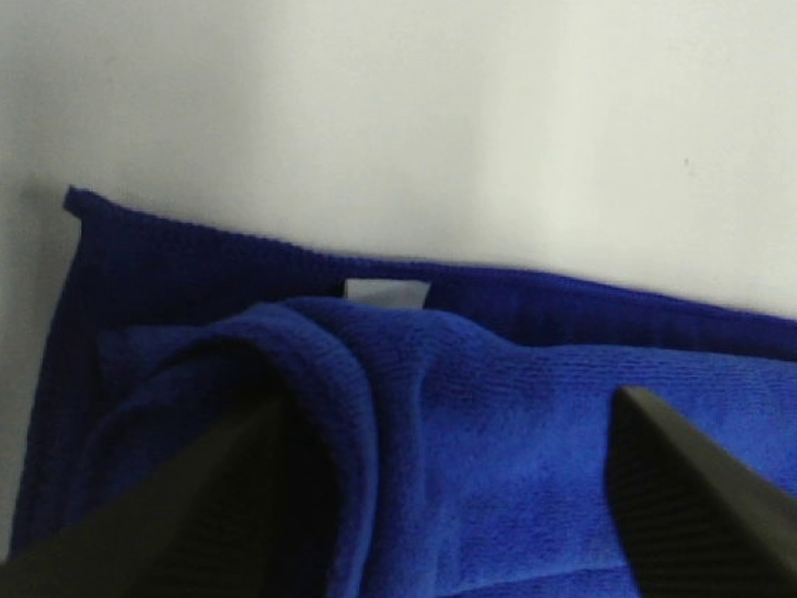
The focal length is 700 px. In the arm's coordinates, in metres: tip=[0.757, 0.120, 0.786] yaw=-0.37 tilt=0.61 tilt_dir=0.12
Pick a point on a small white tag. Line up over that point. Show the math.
Small white tag: at (385, 290)
Spot straight below the gripper: (401, 415)
Gap right in the picture ≈ 0.018 m (as if seen from straight overhead; perspective puts the point's pixel left of the landing spot)
Gap up in the picture ≈ 0.018 m
Picture right, in the arm's axes = (cos(yaw), sin(yaw)) = (cos(-0.37), sin(-0.37)) = (0.932, -0.362)
Picture up, in the arm's axes = (-sin(yaw), cos(yaw)) = (0.362, 0.932)
Move = gap right · picture right + gap up · picture up = 0.018 · (0.932, -0.362) + 0.018 · (0.362, 0.932) = (0.023, 0.010) m
New position = tip + move = (0.757, 0.120) + (0.023, 0.010) = (0.780, 0.130) m
Length of the move = √(0.023² + 0.010²) = 0.025 m
Lined up already (within 0.02 m)? 0.025 ≥ 0.02, so no
